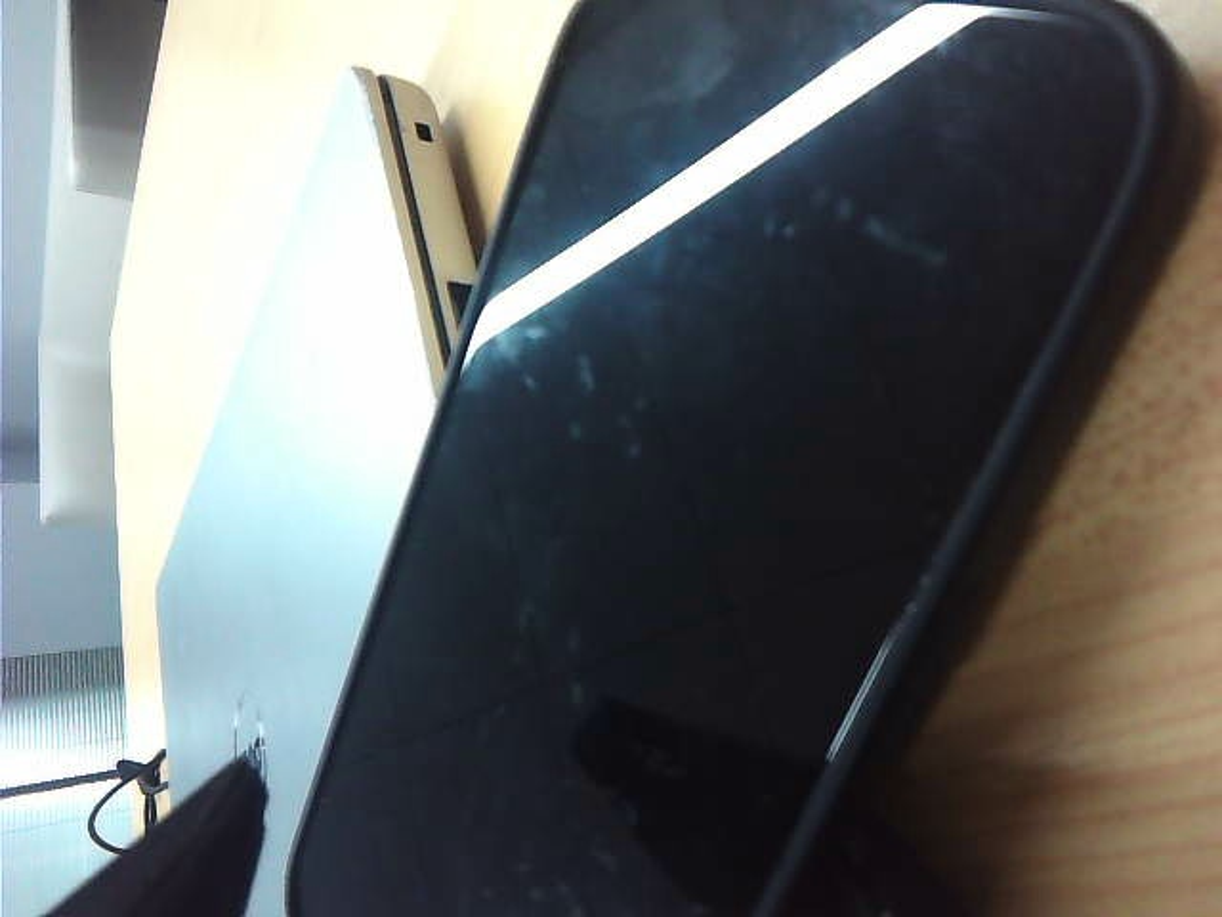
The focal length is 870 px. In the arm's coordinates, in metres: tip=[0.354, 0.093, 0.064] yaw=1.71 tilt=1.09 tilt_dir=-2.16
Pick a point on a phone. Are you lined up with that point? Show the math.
Phone: pixel (812, 243)
Going straight down, the gripper lands at: (590, 784)
Error right in the image ≈ 0.028 m
Error up in the image ≈ 0.058 m
Image right, in the arm's axes = (cos(yaw), sin(yaw)) = (cos(1.71), sin(1.71)) = (-0.139, 0.990)
Image up, in the arm's axes = (-sin(yaw), cos(yaw)) = (-0.990, -0.139)
Move = error right × image right + error up × image up = 0.028 × (-0.139, 0.990) + 0.058 × (-0.990, -0.139) = (-0.061, 0.020) m
Goal = tip + move = (0.354, 0.093) + (-0.061, 0.020) = (0.293, 0.113) m
Distance to move = √((-0.061)² + 0.020²) = 0.064 m
Lined up (within 0.02 m)? 0.064 ≥ 0.02, so no
